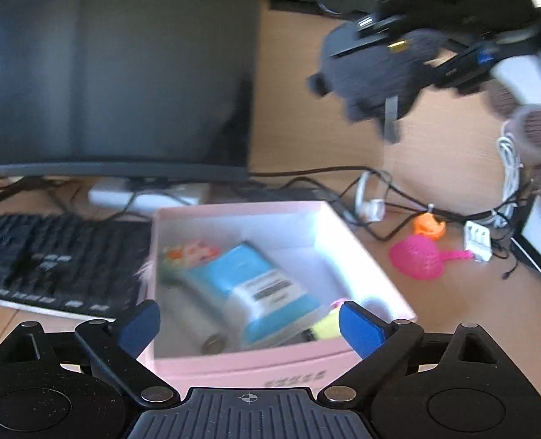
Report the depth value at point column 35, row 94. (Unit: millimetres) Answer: Point column 35, row 94 sits about 277 mm away.
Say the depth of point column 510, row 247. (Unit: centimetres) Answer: Close to 45.7 cm.
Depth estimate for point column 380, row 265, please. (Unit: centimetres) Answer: 38.2 cm from the camera.
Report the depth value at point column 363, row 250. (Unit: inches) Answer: Maybe 11.2 in.
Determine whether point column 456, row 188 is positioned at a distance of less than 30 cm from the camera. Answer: nope
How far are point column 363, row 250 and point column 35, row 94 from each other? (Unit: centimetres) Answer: 41.7 cm
